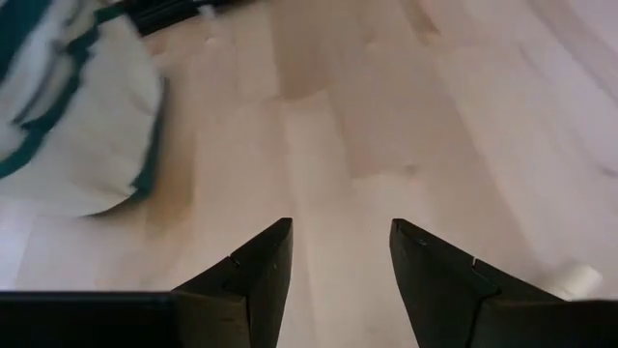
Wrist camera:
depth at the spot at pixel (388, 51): 11.7 in.
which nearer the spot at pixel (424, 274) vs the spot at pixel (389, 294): The spot at pixel (424, 274).
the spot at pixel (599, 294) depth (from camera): 6.9 in.
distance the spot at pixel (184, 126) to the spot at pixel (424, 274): 12.2 in.
